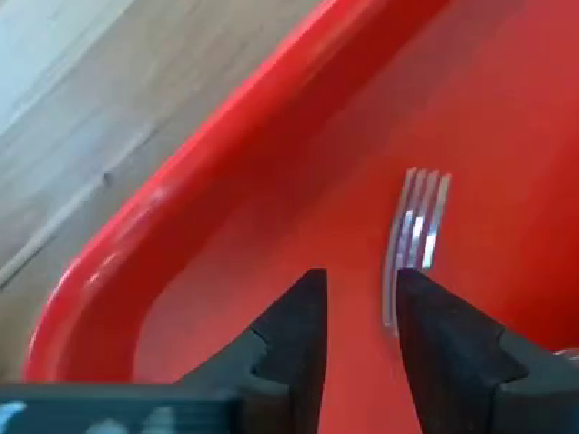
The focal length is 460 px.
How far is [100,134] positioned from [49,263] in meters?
0.04

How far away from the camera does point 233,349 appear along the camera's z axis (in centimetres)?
6.7

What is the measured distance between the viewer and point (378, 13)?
0.373ft

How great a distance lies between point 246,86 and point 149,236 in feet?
0.15

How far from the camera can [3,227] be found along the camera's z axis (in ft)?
0.44

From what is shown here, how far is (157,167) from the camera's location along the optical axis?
0.13 m

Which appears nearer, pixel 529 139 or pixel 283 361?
pixel 283 361

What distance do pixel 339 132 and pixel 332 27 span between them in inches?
1.07

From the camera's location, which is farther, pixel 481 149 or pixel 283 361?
pixel 481 149

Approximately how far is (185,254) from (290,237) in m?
0.03

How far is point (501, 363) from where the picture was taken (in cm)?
6.1

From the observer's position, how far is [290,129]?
0.403ft

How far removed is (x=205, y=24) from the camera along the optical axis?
0.12m

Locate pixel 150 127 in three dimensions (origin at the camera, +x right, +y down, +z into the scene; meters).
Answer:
(-0.038, -0.025, 0.130)

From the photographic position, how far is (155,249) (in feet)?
0.41

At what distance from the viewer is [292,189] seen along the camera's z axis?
0.13 metres

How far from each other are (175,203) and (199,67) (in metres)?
0.04

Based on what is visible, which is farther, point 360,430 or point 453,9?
point 360,430

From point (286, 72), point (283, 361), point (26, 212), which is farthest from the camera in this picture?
point (26, 212)

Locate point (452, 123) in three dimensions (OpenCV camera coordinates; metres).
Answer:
(0.046, -0.026, 0.127)

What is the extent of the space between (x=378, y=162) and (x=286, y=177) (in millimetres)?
26

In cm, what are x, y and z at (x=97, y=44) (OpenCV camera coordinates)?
(-5.0, -4.5, 12.4)

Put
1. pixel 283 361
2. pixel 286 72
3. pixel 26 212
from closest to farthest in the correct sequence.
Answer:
pixel 283 361, pixel 286 72, pixel 26 212
